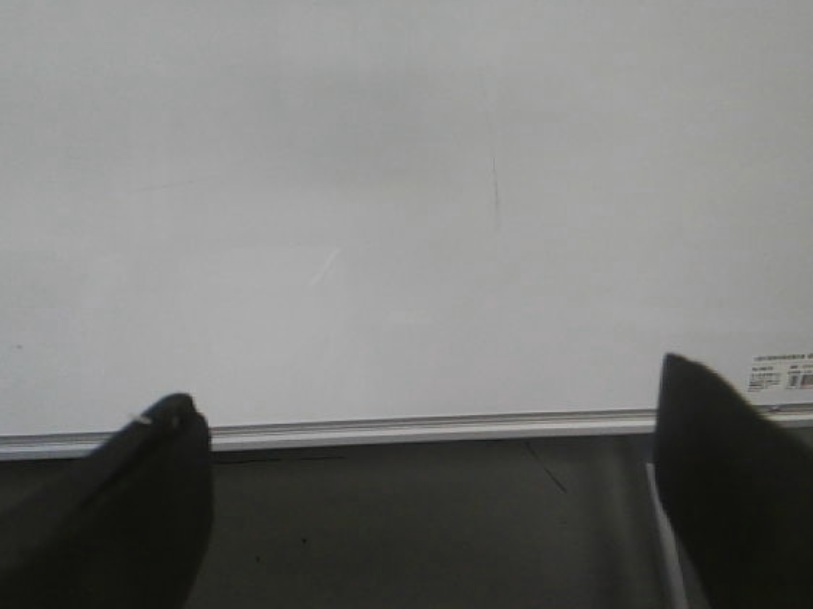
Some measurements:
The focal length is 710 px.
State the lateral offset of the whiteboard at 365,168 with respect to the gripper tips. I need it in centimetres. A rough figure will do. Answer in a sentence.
Seen from the wrist camera, the whiteboard at 365,168 is offset from the fingertips by 3 cm left.

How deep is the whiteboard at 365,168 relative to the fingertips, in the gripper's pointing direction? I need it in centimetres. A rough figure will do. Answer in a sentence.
For the fingertips to be even with the whiteboard at 365,168, the arm must advance 25 cm.

